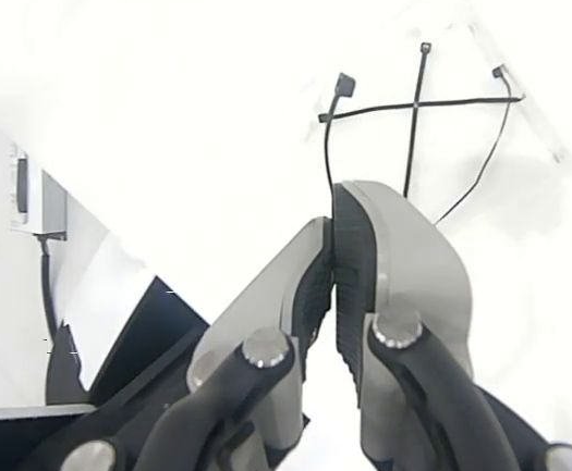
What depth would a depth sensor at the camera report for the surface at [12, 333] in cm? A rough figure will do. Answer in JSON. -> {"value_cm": 151}
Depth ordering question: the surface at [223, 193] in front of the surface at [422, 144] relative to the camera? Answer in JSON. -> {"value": false}
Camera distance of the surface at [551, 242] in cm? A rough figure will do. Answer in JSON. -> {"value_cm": 21}
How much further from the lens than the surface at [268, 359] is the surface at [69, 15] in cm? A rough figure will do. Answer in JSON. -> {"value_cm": 26}
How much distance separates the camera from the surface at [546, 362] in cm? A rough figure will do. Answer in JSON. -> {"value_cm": 22}
